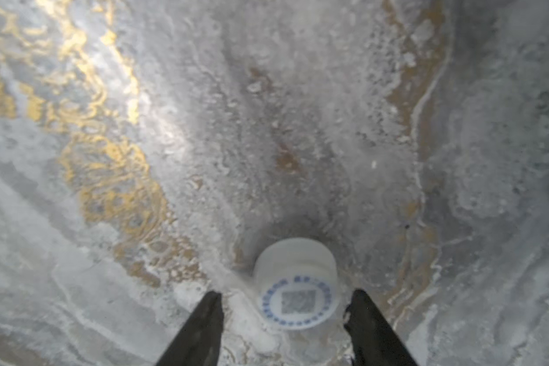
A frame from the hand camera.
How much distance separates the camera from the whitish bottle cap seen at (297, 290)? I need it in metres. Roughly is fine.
It's 0.10m away.

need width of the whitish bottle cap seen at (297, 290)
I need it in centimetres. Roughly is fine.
About 3cm, judging by the image.

